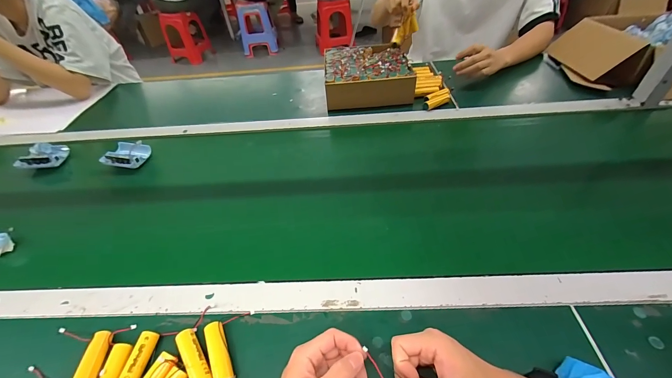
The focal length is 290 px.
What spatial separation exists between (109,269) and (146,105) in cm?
70.4

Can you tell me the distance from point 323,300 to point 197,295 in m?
0.18

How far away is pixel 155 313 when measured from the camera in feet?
1.31

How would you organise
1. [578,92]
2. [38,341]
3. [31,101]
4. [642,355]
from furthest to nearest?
[31,101] → [578,92] → [38,341] → [642,355]

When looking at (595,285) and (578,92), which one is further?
(578,92)

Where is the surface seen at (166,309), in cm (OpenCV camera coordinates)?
(-23.8, 16.9, 40.3)

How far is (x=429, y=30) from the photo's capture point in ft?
3.31

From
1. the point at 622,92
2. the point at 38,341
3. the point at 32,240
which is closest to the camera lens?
the point at 38,341

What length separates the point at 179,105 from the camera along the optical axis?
3.498 feet

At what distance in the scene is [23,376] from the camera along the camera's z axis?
0.35 meters

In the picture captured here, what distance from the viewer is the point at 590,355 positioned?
0.33 meters

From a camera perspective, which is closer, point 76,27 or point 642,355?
point 642,355

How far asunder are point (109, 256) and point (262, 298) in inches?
17.93

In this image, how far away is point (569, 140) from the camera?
0.91 meters

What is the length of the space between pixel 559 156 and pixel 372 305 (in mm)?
953

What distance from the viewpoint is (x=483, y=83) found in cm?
83.8

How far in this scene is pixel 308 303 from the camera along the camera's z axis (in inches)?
15.51

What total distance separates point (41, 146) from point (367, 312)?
82.3cm

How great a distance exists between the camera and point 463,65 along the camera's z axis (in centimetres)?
73.5

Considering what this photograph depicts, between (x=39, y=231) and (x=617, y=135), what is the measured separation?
4.512 ft

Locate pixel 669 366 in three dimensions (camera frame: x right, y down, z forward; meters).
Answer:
(0.369, 0.196, 0.317)

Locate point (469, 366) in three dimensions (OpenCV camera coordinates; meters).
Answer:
(0.127, 0.169, 0.273)

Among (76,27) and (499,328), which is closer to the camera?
(499,328)
